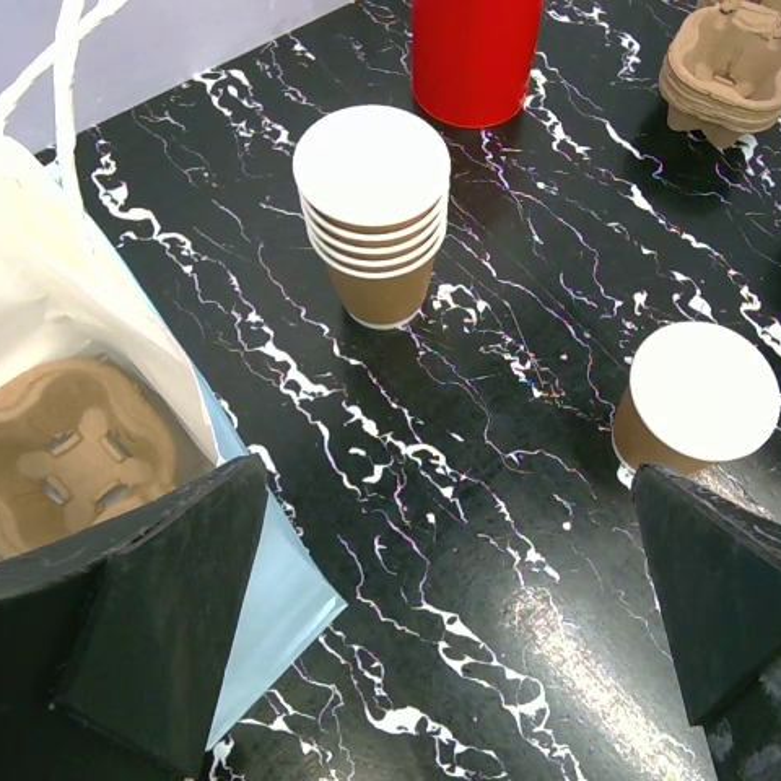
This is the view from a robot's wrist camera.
Spin the picture half a turn in its own plane. Which side of the lid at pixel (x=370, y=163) is the brown pulp cup carrier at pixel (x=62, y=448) on then, left or right?
right
If the photo were rotated 360 degrees, which side would the brown pulp cup carrier end up on, left or right?
left
